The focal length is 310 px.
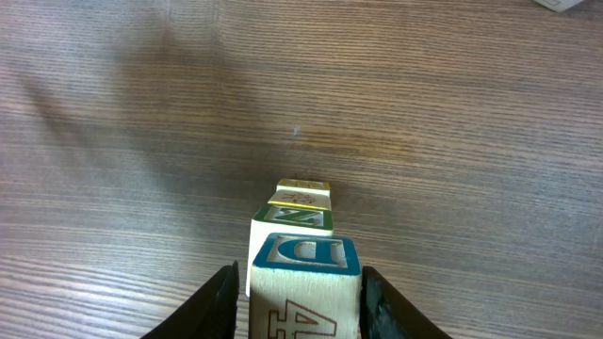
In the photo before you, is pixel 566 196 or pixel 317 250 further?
pixel 566 196

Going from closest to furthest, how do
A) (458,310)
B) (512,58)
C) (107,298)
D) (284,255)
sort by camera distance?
(284,255) < (512,58) < (458,310) < (107,298)

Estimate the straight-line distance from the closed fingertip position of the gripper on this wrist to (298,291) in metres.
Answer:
0.016

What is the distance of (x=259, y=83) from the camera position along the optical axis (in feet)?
0.735

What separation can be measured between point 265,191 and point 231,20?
128 mm

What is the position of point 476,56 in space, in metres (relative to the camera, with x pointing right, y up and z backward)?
(0.123, 0.078, -0.210)

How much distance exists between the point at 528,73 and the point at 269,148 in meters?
0.188

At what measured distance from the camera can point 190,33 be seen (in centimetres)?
22.4

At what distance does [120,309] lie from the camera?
0.253 metres

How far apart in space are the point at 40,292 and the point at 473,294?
35.2 cm

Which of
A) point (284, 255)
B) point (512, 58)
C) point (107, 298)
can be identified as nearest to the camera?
point (284, 255)

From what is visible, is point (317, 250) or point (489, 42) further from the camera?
point (489, 42)

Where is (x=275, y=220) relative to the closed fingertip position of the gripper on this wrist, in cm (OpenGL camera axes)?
(-0.8, 1.5, -1.8)

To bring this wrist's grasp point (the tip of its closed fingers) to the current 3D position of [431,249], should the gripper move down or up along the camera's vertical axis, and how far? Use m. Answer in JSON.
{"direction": "down", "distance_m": 0.025}

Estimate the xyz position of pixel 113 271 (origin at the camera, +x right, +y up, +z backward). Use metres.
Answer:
(-0.152, -0.085, -0.249)

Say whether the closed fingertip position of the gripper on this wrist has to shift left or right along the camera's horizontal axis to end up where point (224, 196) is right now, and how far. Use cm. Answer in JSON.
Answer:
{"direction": "left", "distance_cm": 5.7}

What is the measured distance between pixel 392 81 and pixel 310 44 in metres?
0.064

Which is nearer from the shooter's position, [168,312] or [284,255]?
[284,255]

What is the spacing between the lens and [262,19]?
219mm

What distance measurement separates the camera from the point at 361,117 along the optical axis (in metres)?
0.221

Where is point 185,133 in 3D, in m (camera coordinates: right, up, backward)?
(-0.086, 0.027, -0.232)

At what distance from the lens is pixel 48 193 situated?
0.246 metres

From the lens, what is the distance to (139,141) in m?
0.236

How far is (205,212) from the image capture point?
0.779ft

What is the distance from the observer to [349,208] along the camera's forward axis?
8.99 inches

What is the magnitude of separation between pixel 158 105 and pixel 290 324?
0.671 ft

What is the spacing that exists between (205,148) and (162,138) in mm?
35
